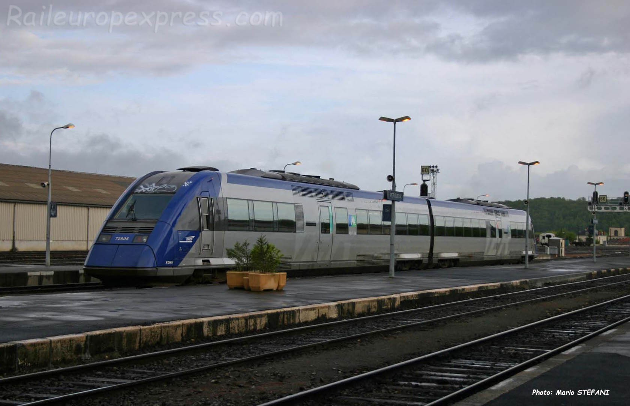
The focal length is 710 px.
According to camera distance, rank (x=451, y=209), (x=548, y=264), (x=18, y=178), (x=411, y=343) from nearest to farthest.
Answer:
(x=411, y=343), (x=451, y=209), (x=548, y=264), (x=18, y=178)

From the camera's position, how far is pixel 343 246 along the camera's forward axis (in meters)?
28.2

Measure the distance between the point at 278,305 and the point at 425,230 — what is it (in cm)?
2039

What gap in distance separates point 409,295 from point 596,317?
4.91 metres

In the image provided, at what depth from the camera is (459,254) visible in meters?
39.1

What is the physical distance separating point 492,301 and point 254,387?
1500 cm

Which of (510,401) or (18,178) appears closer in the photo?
(510,401)

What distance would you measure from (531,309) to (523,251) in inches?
1163

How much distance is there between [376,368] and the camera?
33.0 ft

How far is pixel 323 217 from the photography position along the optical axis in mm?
26938

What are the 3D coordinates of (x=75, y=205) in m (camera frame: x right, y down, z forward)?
(-19.21, 0.21, 57.00)

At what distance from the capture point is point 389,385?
29.4 ft

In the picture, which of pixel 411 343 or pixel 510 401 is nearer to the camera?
pixel 510 401

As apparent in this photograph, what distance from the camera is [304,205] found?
25.9 meters

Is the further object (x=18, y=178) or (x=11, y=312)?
(x=18, y=178)

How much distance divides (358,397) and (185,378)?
7.68 ft

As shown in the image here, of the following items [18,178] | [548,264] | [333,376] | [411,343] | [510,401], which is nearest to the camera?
[510,401]

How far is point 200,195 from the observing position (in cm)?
2112

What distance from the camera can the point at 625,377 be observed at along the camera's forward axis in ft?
29.5

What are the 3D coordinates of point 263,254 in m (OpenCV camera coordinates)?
(-1.39, 1.40, 19.33)

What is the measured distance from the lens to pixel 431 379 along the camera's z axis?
9406 mm

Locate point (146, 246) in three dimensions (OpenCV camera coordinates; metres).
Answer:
(-4.66, 1.21, 19.59)

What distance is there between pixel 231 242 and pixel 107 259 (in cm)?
397
